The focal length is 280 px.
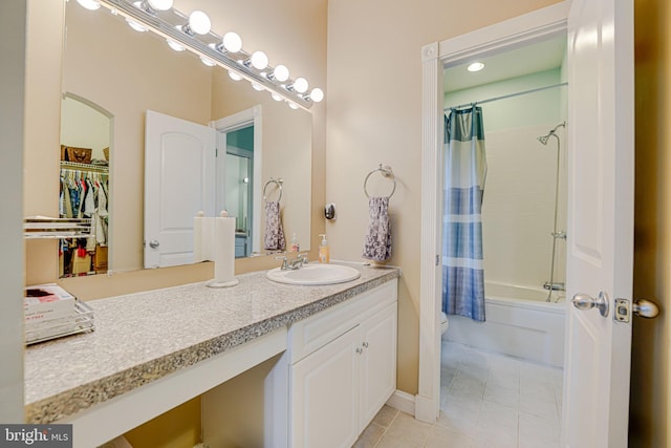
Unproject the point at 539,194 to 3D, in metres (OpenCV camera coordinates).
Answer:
(2.05, -0.29, 2.82)

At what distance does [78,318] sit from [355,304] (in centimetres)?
100

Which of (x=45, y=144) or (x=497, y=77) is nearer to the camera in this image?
(x=45, y=144)

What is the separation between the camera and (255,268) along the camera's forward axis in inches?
63.7

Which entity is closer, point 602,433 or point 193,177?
point 602,433

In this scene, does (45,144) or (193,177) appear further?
(193,177)

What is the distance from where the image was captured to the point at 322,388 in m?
1.12

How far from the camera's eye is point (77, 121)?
0.96 metres

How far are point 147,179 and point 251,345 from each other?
0.80 meters

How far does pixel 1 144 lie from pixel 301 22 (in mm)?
2022

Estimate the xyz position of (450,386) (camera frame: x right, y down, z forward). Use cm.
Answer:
(82, 116, 201)

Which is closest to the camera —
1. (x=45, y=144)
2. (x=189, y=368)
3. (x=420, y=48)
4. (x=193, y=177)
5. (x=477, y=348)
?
(x=189, y=368)

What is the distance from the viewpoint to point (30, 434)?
418 mm

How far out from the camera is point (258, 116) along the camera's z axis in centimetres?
162

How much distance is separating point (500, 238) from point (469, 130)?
1.21 m

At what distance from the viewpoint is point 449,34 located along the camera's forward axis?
1.62 meters

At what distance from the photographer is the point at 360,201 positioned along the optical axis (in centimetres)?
195

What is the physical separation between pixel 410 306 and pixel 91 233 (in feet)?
5.25

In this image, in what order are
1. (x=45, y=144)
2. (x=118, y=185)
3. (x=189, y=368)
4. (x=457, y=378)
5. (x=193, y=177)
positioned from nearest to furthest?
1. (x=189, y=368)
2. (x=45, y=144)
3. (x=118, y=185)
4. (x=193, y=177)
5. (x=457, y=378)

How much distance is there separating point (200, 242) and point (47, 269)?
51 cm

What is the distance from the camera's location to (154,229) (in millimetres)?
1174

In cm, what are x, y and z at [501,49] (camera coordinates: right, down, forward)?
(89, -94, 151)

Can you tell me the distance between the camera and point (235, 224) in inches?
54.7
